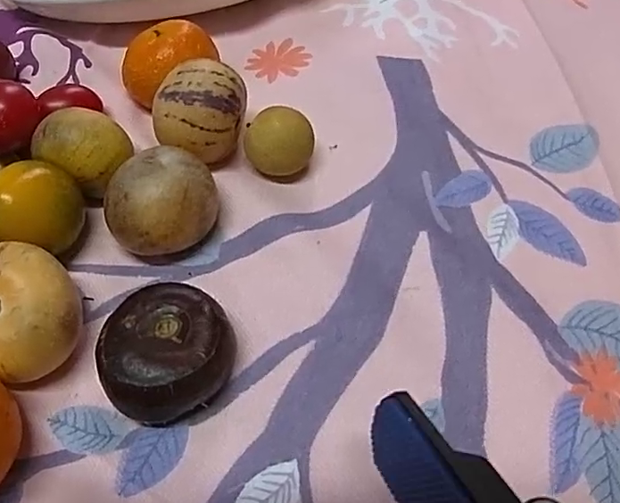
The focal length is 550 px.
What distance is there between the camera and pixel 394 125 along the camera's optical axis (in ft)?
0.759

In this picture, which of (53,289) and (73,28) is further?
(73,28)

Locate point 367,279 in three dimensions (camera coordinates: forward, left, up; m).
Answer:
(0.185, -0.020, -0.009)

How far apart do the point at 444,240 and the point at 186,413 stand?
10.7 cm

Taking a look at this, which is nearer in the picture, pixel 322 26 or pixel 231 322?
pixel 231 322

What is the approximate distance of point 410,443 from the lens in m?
0.101

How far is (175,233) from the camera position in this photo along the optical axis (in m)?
0.177

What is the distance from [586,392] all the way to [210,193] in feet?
0.475

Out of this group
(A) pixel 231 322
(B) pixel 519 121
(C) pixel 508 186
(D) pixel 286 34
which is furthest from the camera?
(D) pixel 286 34

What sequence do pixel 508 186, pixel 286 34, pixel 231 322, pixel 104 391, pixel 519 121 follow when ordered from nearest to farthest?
pixel 104 391
pixel 231 322
pixel 508 186
pixel 519 121
pixel 286 34

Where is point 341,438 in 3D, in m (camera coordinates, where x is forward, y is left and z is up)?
(0.152, -0.011, -0.053)

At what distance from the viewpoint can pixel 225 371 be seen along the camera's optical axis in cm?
15.4

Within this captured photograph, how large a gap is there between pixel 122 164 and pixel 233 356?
0.264 feet

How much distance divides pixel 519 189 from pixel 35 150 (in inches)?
7.50

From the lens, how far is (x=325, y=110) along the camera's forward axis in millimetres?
237

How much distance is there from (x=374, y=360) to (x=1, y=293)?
0.379ft

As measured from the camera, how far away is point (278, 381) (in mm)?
162

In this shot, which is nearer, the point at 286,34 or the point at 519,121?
the point at 519,121

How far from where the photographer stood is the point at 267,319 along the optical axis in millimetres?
175

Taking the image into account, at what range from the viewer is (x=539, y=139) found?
228 millimetres

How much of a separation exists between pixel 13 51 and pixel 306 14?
0.171 m

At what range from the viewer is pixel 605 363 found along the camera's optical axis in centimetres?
16.6

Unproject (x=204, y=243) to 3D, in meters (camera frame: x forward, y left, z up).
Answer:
(0.194, 0.038, 0.003)
